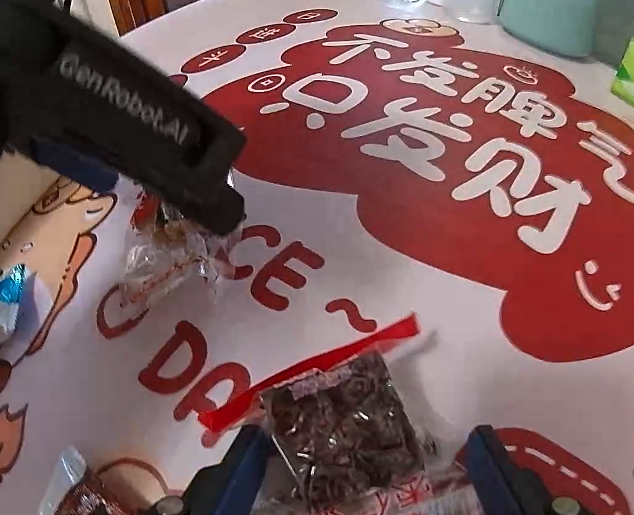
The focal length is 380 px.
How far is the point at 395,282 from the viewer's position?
0.149 m

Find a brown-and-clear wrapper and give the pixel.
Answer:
[79, 503]

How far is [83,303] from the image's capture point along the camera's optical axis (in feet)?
0.524

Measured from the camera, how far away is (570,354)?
12.3 cm

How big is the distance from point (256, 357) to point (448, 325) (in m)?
0.073

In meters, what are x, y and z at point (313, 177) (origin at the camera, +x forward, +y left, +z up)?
(0.191, 0.002, 0.041)

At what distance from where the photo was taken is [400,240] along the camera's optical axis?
0.531 feet

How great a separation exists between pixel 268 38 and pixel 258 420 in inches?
13.63

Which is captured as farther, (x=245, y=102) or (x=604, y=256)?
(x=245, y=102)

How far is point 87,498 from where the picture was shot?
3.80 inches

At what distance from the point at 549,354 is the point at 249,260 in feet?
0.429

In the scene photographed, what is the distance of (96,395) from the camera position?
0.132 meters

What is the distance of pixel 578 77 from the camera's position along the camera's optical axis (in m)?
0.282

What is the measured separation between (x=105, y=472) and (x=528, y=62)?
16.96 inches

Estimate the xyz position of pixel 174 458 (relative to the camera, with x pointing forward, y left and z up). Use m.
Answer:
(0.115, 0.054, -0.068)

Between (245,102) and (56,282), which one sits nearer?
(56,282)

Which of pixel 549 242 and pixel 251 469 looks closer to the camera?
pixel 251 469

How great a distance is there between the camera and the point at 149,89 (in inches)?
3.02
